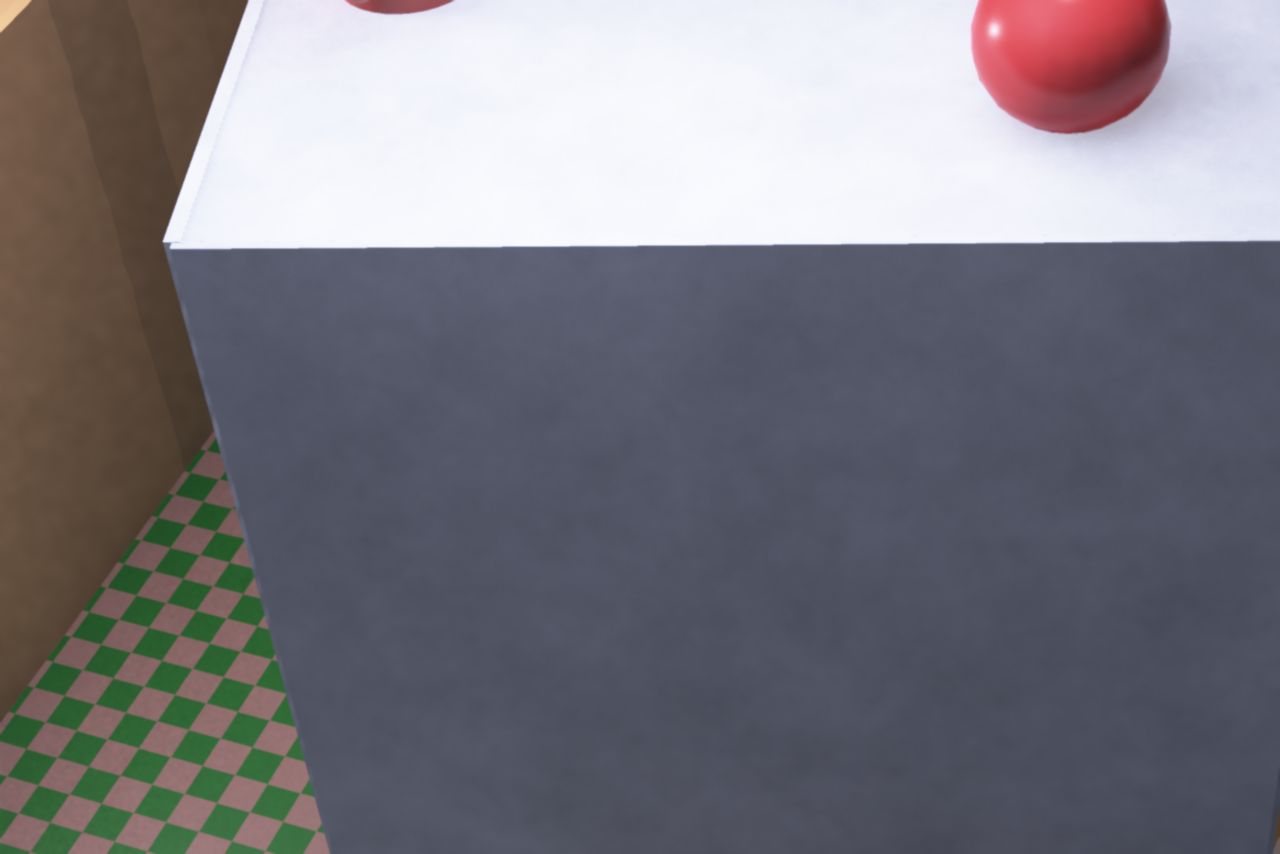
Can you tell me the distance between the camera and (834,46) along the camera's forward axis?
1.010 m

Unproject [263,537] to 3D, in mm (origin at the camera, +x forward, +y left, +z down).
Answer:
(1056, 158, 46)

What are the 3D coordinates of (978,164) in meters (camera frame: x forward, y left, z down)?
(0.947, -0.127, -0.099)

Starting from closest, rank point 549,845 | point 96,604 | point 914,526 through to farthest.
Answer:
point 914,526, point 549,845, point 96,604

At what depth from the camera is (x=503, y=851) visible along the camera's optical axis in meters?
1.192

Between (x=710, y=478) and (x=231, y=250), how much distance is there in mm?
210

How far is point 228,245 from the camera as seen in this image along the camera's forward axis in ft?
3.113

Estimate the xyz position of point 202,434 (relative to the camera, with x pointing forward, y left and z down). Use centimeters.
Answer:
(163.5, 28.4, 0.5)

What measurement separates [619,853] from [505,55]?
0.389 metres

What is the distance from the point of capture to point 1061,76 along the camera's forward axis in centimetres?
91.4

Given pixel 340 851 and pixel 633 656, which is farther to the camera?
pixel 340 851

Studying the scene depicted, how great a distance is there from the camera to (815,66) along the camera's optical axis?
3.286 ft

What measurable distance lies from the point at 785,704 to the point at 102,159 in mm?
588

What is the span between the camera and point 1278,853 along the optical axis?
1214 millimetres

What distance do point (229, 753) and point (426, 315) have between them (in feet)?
1.831

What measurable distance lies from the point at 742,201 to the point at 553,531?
175 millimetres

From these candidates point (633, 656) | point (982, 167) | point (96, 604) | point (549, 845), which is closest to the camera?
point (982, 167)

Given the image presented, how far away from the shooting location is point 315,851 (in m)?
1.390

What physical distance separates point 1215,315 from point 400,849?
0.488m

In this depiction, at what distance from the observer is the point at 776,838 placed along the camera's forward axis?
45.92 inches

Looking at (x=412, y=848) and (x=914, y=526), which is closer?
(x=914, y=526)

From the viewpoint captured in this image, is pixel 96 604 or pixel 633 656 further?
pixel 96 604

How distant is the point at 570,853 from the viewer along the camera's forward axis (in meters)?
1.188
